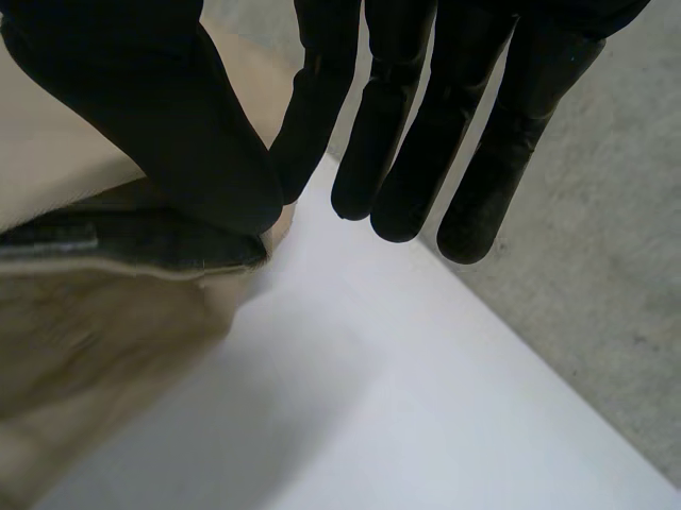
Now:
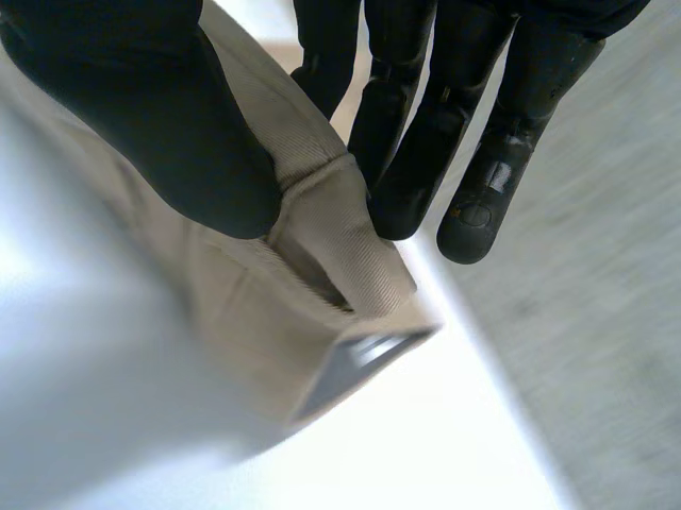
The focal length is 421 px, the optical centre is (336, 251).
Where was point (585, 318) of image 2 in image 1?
[552, 240]
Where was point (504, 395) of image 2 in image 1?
[504, 329]
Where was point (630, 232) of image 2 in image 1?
[567, 155]
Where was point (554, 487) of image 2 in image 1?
[569, 394]
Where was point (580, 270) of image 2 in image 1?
[536, 200]
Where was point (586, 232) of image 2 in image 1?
[532, 166]
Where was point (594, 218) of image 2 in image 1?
[534, 152]
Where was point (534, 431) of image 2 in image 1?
[539, 353]
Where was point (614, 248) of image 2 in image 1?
[558, 173]
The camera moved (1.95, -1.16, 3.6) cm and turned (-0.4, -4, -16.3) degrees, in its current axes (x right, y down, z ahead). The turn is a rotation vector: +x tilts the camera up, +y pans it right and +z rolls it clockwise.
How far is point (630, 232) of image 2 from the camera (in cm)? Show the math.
Same point in image 1: (567, 155)
Lens distortion: small
Without the rotation = (567, 155) rotated by (0.4, 4, 16.3) degrees = (626, 224)
Shift in y = 224 - 232 = -8 px, too small to triangulate
Depth by eye ≈ 47.9 cm
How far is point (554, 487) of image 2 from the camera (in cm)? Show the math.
Same point in image 1: (569, 394)
Lens distortion: small
Without the rotation = (569, 394) rotated by (0.4, 4, 16.3) degrees = (556, 462)
Shift in y = 462 - 487 = -25 px
Pixels from centre = 462 - 251 = 211 px
Depth = (focal length * move down - pixels from centre * move ahead) / shift = (421 * (-1.16) - 211 * 3.6) / (-25) = (-488.36 - 759.6) / (-25) = -1247.96 / (-25) = 49.9 cm
